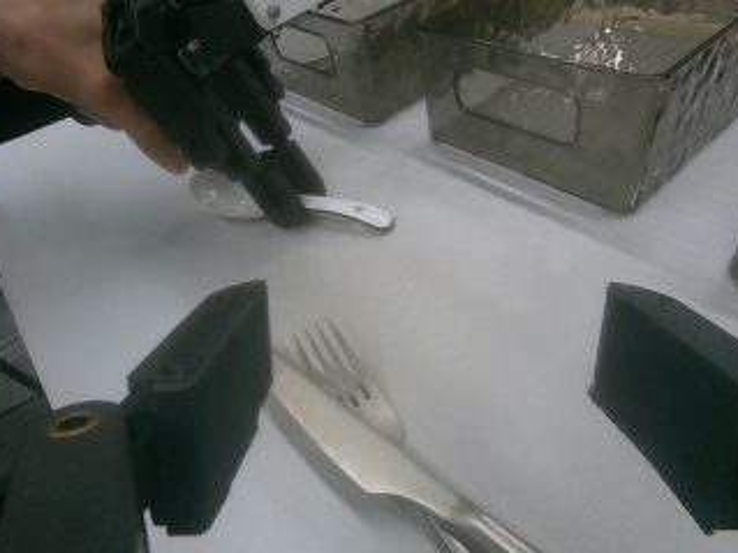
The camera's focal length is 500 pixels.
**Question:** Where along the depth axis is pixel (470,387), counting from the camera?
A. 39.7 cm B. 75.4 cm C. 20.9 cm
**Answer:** C.

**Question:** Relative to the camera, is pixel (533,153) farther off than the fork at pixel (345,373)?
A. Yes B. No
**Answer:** A.

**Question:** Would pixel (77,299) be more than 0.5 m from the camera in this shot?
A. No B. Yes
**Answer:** A.

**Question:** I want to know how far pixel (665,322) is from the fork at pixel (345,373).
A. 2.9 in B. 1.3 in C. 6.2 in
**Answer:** C.

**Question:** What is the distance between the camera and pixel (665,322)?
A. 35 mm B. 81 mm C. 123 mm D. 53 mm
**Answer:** B.

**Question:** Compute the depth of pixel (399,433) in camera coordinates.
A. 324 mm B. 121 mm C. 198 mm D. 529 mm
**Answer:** C.

